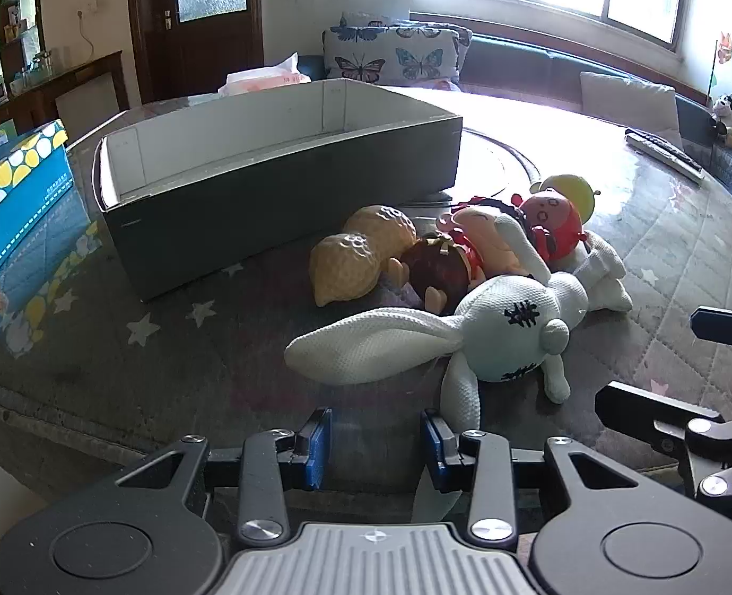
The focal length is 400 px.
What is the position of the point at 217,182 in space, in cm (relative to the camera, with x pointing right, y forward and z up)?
(-8.4, 20.7, 6.6)

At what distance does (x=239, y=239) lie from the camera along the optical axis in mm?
243

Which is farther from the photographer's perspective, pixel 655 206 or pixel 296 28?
pixel 296 28

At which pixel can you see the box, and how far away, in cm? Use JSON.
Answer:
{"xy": [279, 181], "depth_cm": 23.3}

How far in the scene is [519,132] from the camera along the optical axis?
0.489 metres

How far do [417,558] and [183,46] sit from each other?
9.083 ft

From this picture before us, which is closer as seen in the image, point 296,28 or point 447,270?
point 447,270

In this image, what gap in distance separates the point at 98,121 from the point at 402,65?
6.838 ft

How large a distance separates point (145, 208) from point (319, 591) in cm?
20.7

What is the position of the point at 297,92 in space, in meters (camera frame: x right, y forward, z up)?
(-0.076, 0.384, 0.225)

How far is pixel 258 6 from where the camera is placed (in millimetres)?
1627

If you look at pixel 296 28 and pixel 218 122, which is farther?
pixel 296 28

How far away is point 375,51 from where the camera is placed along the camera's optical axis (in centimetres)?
148.2

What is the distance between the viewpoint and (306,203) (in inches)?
10.17

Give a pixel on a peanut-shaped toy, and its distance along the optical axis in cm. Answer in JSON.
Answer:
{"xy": [359, 256], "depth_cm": 20.5}

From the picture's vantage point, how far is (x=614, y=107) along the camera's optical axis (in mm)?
1519

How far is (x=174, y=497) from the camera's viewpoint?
0.206 feet

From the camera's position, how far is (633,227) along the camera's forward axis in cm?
31.6

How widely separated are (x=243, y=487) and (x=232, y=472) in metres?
0.018
